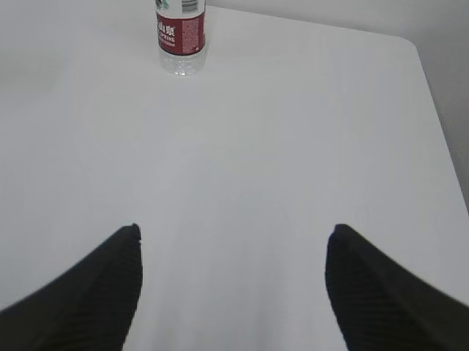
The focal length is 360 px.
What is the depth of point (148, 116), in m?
0.452
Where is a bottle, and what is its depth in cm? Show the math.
Position in the image: (179, 17)
Edge pixels: (158, 37), (204, 37)
Size in the image = 204 - 158 = 46 px
True size ~ 6.0 cm
Depth = focal length * true size / size in the image = 360 * 6.0 / 46 = 47.0 cm
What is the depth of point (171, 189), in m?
0.389
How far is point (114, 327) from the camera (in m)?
0.092
